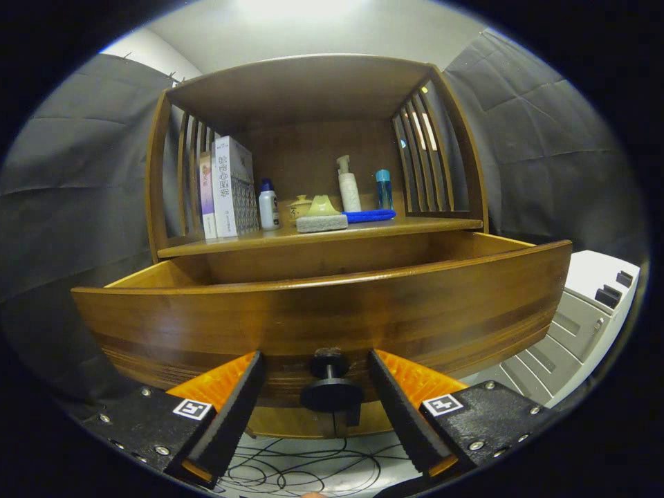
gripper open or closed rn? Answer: open
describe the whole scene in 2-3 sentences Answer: A wrist or gripper camera faces a wooden cabinet with an open shelf above a pulled-out drawer. The shelf holds books, some bottles and a few small items, and the gripper's jaws are on either side of the drawer's dark round knob. Dark fabric hangs on both sides, with cables on the floor and a light-coloured drawer unit at the right.
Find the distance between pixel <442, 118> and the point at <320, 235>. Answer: Close to 1330 mm.
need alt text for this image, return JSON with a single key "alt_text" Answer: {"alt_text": "Fisheye view of a robot gripper at the knob of an open wooden drawer, below a shelf with books and bottles"}
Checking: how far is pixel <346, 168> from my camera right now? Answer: Estimated at 553 mm.
